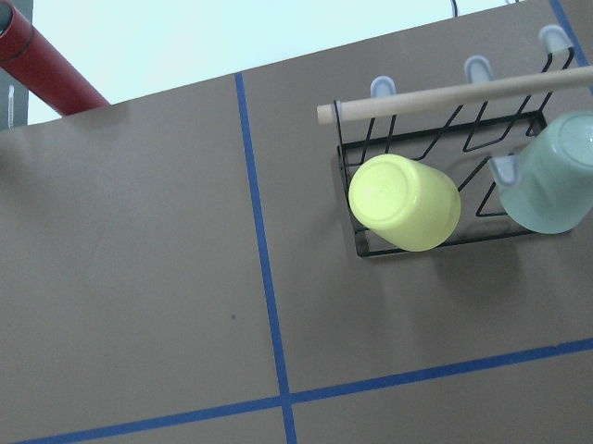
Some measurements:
* **the surface at (368, 171) vs the surface at (473, 360) farther:** surface at (473, 360)
* **range to the surface at (81, 127) (cm):** 60.4
* **line length the surface at (473, 360) to the surface at (33, 423) (cm):** 47.9
* **the surface at (81, 127) ↔ the surface at (436, 166) distance (cm):** 48.2
* **viewer distance to the surface at (33, 423) (cm):** 47.5
